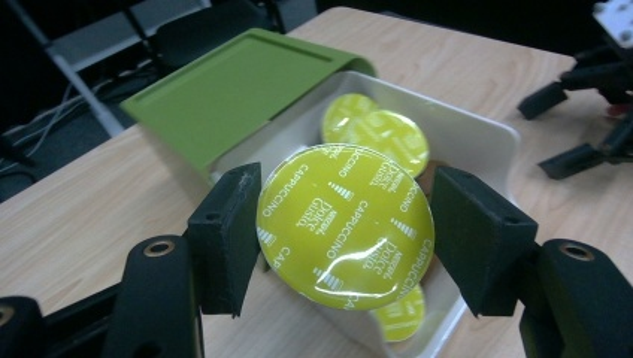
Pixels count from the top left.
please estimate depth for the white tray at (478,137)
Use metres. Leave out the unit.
0.202
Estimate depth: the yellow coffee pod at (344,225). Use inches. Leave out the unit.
3.3
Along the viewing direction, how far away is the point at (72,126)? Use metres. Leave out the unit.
1.615
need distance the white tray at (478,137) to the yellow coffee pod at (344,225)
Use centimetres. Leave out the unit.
15.7
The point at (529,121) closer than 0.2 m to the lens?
nope
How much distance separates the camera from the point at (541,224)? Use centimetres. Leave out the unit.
26.4
